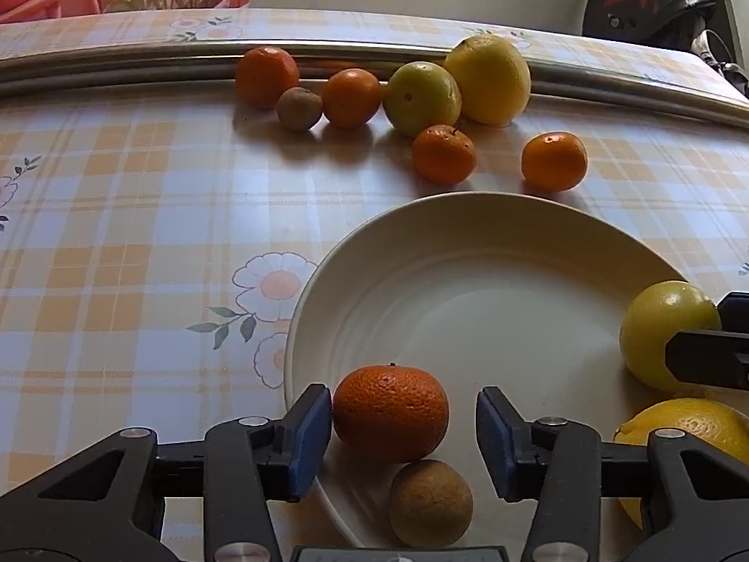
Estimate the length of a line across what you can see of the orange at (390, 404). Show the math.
Real size ≈ 2.8 cm
Opposite edges: (390, 365), (390, 462)
Apparent size = 462 − 365 = 97 px
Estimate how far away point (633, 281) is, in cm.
24.4
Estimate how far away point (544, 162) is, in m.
0.290
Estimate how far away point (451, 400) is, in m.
0.197
